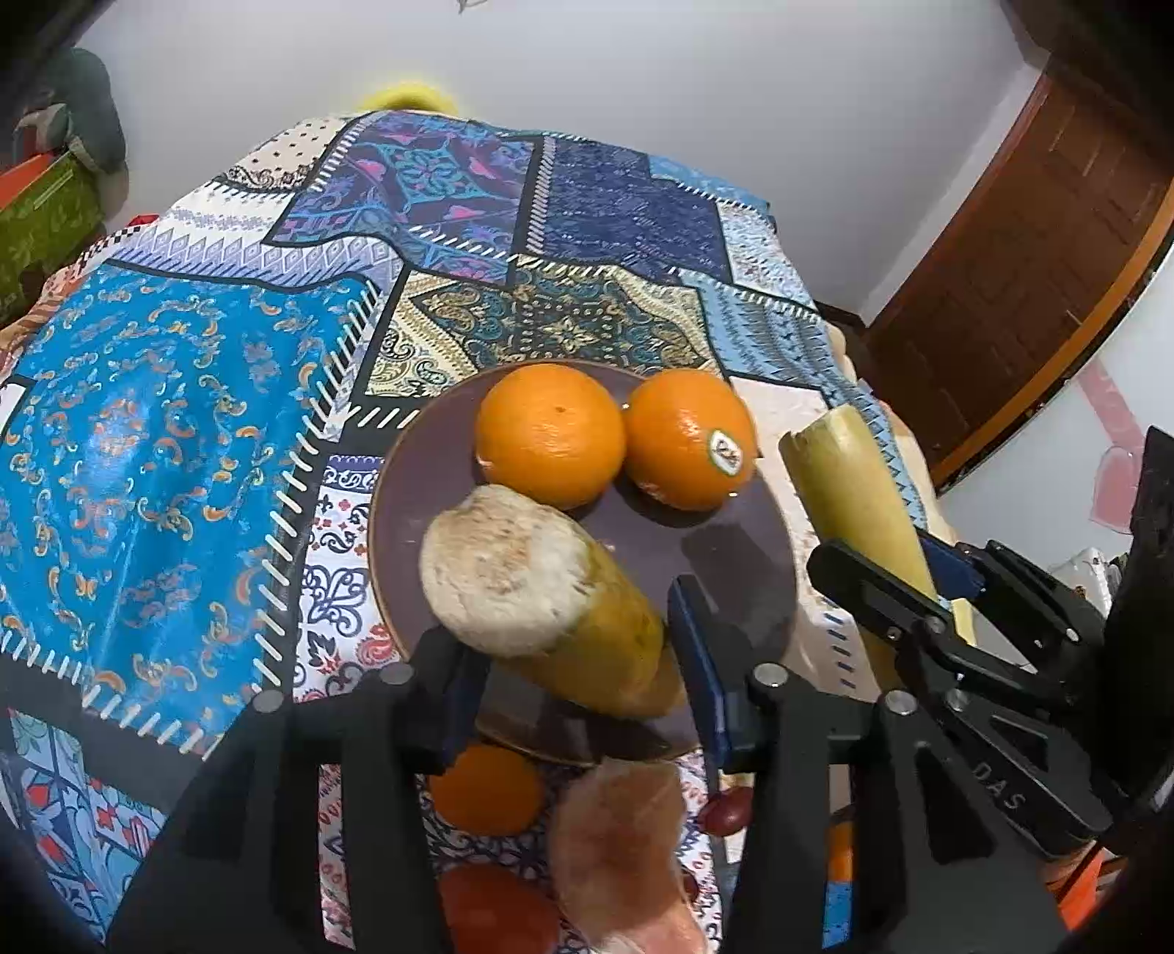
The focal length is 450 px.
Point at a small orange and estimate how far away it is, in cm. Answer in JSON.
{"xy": [690, 432], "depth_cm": 18.2}
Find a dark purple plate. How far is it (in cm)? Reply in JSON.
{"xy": [735, 548], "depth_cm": 21.4}
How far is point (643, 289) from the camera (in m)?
0.344
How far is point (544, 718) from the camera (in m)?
0.143
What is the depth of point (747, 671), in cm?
7.7
